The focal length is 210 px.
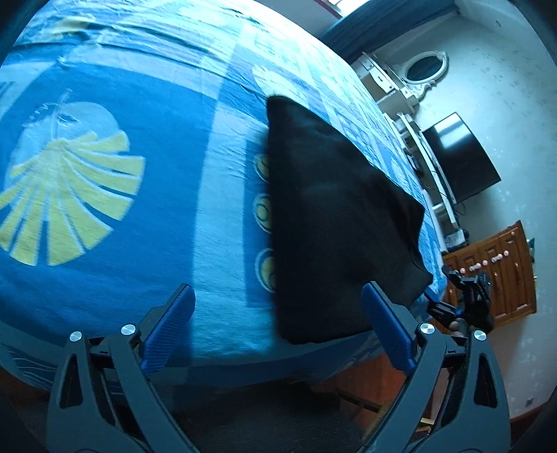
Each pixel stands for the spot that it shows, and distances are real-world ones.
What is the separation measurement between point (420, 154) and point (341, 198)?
6.939ft

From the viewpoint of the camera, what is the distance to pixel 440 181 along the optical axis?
140.3cm

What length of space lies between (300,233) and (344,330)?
0.255 feet

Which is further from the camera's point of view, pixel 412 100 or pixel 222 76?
pixel 412 100

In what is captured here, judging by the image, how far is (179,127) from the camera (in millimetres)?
162

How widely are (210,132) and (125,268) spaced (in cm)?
14.1

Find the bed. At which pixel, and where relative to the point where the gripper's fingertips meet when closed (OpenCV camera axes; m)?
(146, 194), offset (-0.089, -0.056, -0.005)

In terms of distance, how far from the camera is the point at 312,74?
0.488 metres

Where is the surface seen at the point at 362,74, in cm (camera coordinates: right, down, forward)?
(112.1, -202.9, 217.7)

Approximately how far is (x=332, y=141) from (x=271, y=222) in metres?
0.113

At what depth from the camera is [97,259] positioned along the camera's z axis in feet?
0.299

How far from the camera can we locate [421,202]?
700mm

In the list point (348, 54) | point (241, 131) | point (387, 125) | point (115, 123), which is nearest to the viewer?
point (115, 123)

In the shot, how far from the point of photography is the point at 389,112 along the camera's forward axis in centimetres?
197.4

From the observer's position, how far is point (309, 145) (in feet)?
0.642

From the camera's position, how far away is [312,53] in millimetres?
665

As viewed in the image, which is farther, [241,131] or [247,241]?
[241,131]

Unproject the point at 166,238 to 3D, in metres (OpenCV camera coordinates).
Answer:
(-0.072, 0.008, 0.126)
